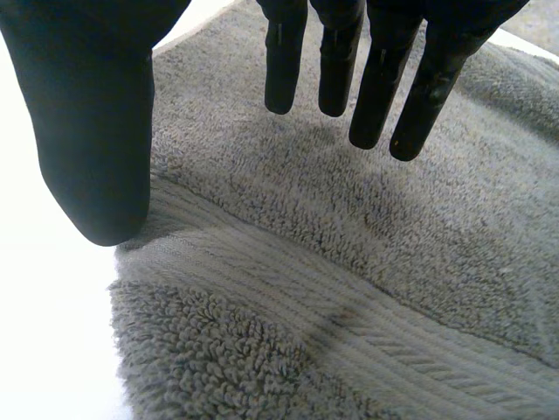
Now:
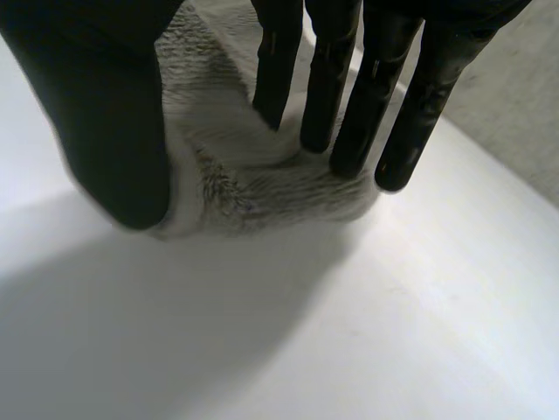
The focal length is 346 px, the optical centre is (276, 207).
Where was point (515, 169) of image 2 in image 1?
out of view
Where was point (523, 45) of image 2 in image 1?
out of view
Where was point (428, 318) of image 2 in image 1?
out of view
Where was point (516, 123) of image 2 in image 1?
out of view
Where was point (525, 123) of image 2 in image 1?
out of view
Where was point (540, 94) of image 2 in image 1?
out of view
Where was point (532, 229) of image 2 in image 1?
out of view
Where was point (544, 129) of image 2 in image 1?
out of view
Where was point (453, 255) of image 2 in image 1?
out of view
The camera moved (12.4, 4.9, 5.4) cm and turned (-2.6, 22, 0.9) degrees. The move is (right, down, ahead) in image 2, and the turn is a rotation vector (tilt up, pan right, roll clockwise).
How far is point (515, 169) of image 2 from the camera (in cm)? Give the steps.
Match in image 1: out of view, so can't triangulate
Estimated depth ≈ 59.2 cm
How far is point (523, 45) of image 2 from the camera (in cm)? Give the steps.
Match in image 1: out of view, so can't triangulate
Estimated depth ≈ 54.0 cm
